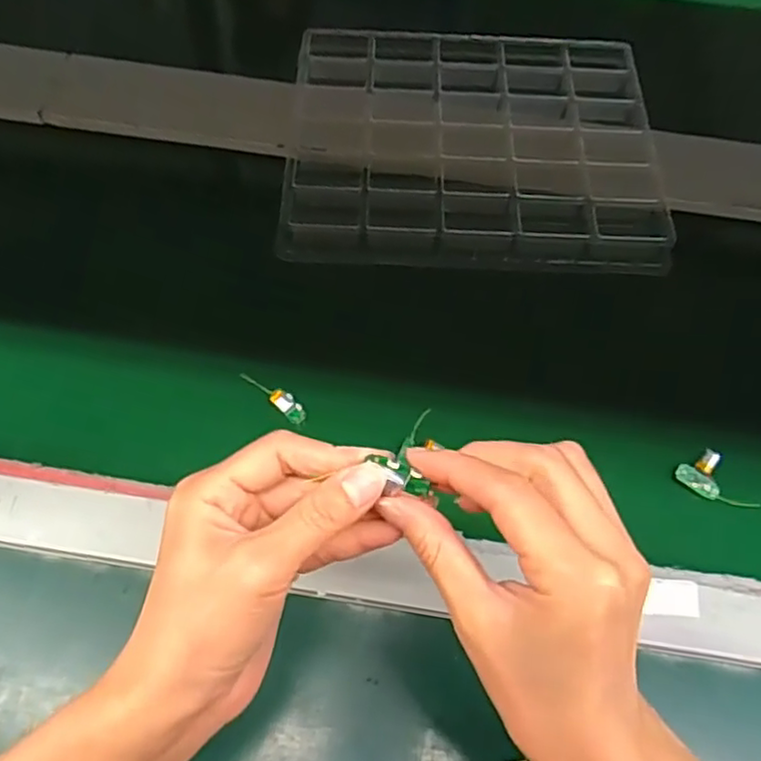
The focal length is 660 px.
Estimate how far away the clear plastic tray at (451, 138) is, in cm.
55.5
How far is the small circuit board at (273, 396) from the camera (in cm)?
44.9
